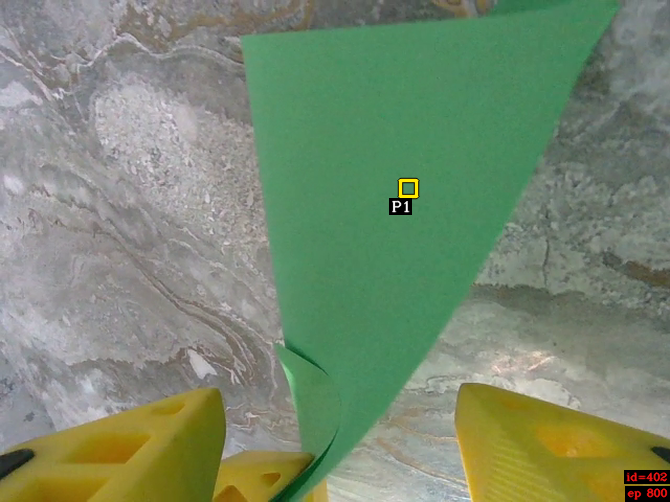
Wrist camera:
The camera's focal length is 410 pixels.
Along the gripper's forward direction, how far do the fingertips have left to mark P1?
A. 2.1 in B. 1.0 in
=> B. 1.0 in
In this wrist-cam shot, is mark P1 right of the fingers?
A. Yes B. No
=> A. Yes
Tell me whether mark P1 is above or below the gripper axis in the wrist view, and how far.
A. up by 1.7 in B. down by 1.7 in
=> A. up by 1.7 in
